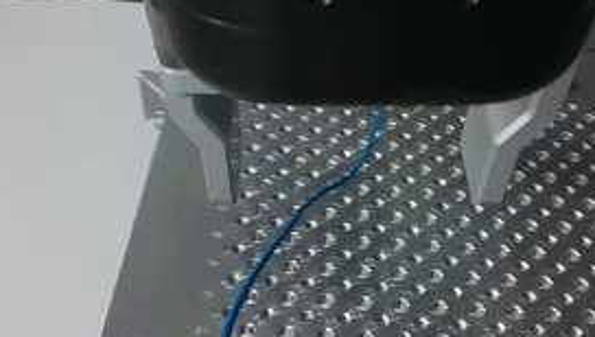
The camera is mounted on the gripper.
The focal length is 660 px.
(1) How far away does point (372, 167) sit from the point where this was shot?
Solution: Depth: 0.422 m.
(2) Would point (438, 289) be more than 0.7 m from the camera in this shot? True or false?
Solution: False
(3) Taking 0.7 m as the threshold, is point (285, 333) beyond it from the camera? True or false?
Solution: False
(4) Camera distance of point (348, 298)?
Solution: About 0.355 m from the camera.
(5) Need depth of point (123, 195) from the camera.
Solution: It's roughly 0.417 m from the lens.
(6) Is distance camera to point (103, 222) smaller than 0.8 m? True or false?
Solution: True
